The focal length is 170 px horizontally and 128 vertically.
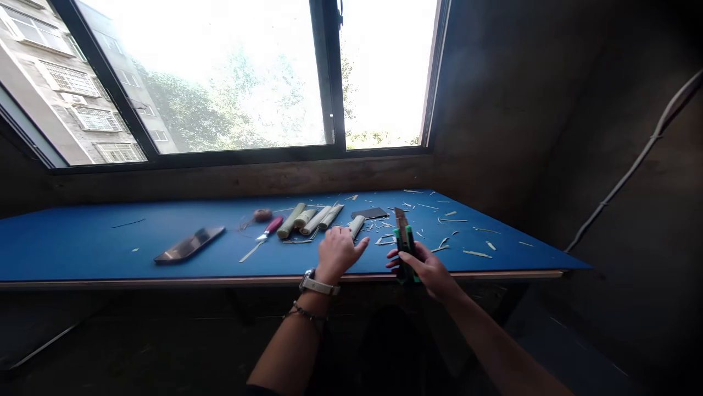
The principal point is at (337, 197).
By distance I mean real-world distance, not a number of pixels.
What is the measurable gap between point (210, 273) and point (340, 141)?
0.79 m

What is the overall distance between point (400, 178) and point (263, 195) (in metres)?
0.74

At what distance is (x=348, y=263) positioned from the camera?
28.9 centimetres

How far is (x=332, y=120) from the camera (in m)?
0.79

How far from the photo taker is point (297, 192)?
37.22 inches

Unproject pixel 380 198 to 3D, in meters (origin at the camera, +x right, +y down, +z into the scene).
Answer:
(0.192, 0.007, 0.763)

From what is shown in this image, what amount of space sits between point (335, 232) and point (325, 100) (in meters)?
0.77

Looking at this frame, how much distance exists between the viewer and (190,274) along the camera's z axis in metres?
0.37

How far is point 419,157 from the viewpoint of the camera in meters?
0.82

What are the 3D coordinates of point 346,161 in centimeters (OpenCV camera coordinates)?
(4.8, -24.6, 87.4)

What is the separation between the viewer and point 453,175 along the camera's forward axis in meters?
0.85

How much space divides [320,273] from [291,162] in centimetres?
75.1

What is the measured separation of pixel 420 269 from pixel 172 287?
51.0 cm

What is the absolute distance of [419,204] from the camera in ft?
2.19

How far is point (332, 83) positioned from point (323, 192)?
625 millimetres

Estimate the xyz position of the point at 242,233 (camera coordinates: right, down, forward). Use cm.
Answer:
(-28.2, 14.2, 51.2)

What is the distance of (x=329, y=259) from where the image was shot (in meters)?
0.29

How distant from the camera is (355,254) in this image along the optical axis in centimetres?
30.3
